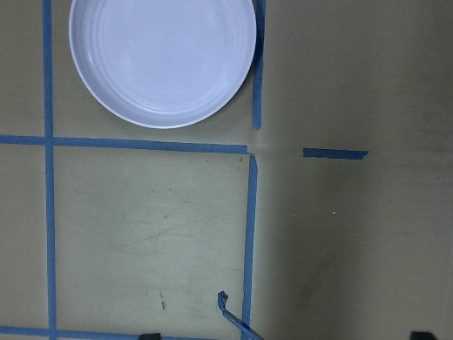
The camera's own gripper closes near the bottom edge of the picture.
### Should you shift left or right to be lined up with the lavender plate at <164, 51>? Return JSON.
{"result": "left"}

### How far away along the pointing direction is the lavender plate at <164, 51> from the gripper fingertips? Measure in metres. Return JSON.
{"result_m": 0.309}

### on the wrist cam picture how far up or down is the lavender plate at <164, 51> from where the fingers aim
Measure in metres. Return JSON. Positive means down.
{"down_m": -0.183}

